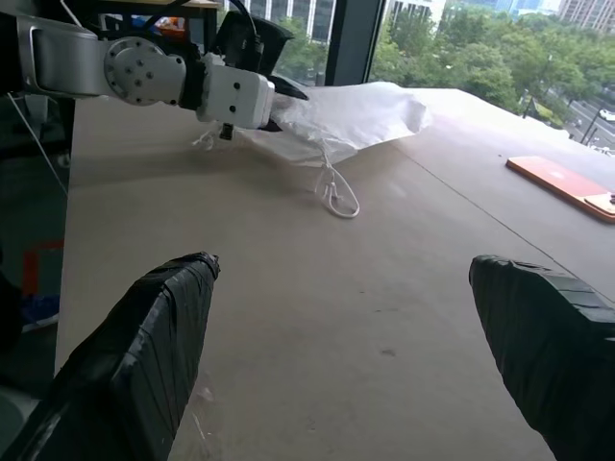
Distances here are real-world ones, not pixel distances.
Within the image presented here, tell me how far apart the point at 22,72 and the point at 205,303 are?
314 millimetres

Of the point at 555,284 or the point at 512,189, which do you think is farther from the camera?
the point at 512,189

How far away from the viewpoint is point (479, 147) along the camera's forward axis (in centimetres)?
59.8

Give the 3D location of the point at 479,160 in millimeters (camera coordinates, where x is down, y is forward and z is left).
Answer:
(-102, 551, -260)

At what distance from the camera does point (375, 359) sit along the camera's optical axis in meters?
0.237

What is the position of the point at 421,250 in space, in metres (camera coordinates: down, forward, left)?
(0.018, 0.345, -0.109)

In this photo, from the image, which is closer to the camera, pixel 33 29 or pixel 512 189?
pixel 33 29

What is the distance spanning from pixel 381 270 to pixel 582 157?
0.544 metres

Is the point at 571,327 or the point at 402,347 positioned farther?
the point at 402,347

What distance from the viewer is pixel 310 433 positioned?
19.3cm

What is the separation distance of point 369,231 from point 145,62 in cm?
24.9

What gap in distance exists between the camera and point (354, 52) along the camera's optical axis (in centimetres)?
112.2

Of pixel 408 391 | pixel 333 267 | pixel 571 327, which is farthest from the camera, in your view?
pixel 333 267

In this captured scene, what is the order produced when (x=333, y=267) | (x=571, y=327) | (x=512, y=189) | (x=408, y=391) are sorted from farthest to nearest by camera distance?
(x=512, y=189), (x=333, y=267), (x=408, y=391), (x=571, y=327)

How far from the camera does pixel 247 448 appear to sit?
0.600 ft

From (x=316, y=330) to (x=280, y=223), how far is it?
12.8cm

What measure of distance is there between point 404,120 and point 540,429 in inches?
20.08

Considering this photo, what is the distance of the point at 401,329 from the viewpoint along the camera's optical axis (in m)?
0.261

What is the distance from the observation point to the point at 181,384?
0.077m

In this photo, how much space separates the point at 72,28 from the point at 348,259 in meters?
0.290

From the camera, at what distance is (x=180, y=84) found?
338mm

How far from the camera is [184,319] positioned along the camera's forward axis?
78 mm

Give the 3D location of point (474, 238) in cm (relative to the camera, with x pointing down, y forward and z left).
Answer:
(0.8, 37.2, -17.0)
